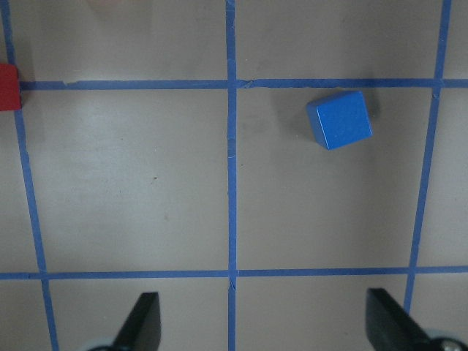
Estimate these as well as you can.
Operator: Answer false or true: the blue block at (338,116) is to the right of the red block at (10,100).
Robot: True
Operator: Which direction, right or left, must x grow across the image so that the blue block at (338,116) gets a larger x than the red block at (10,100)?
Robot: Right
